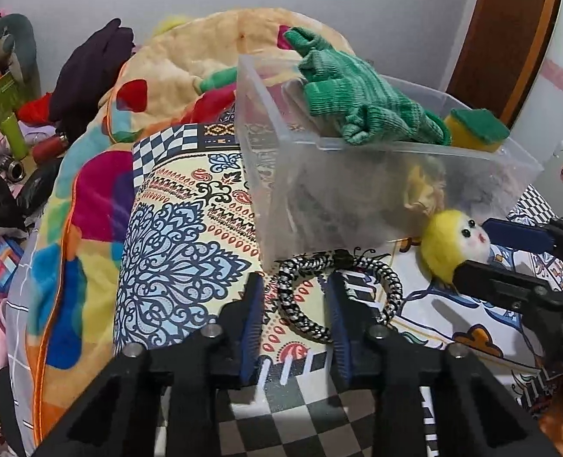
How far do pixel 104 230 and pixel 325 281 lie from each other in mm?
327

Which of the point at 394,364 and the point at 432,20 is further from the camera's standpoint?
the point at 432,20

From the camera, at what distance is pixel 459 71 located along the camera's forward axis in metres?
1.552

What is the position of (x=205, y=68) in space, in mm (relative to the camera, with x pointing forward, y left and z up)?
(547, 194, 390)

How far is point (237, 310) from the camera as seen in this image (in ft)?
0.307

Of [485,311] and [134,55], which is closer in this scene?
[485,311]

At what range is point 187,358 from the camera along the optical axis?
0.068 metres

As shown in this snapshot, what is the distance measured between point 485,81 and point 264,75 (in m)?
2.162

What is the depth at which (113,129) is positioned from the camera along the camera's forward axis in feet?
1.438

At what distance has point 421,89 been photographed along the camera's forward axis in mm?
246

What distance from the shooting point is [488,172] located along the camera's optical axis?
132mm

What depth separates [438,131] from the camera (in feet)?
0.426

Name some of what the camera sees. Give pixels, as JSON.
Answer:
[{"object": "cord ring", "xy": [287, 293]}]

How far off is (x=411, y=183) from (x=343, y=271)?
61mm

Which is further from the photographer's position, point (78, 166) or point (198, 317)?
point (78, 166)

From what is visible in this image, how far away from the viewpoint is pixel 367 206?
0.126 metres

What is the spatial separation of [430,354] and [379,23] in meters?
1.952

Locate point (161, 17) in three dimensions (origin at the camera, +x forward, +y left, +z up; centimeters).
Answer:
(96.7, 66.7, 110.6)
